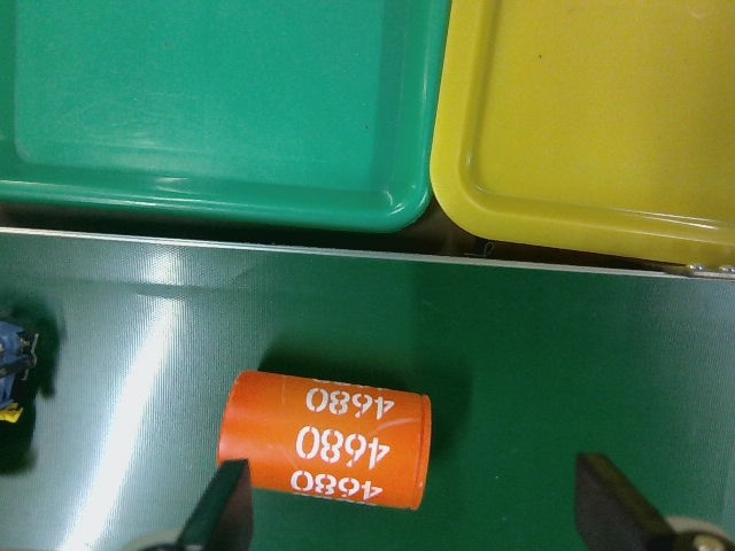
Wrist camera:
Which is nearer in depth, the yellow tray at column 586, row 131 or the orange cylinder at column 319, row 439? The orange cylinder.
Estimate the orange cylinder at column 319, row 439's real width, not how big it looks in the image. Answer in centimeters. ~4.4 centimeters.
